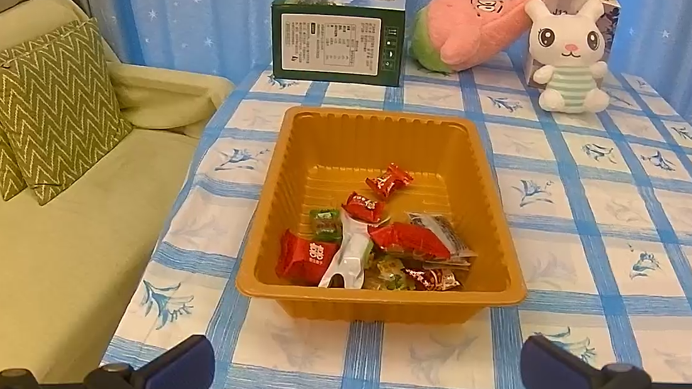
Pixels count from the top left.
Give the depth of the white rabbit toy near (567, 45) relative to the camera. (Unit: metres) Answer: 0.632 m.
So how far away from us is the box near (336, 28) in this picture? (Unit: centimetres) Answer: 66.5 cm.
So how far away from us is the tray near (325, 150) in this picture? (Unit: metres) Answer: 0.538 m.
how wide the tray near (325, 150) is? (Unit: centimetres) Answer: 21.5 cm.
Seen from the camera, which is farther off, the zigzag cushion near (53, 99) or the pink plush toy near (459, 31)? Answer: The zigzag cushion.
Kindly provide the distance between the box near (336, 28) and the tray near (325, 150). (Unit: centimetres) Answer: 24.5 cm.
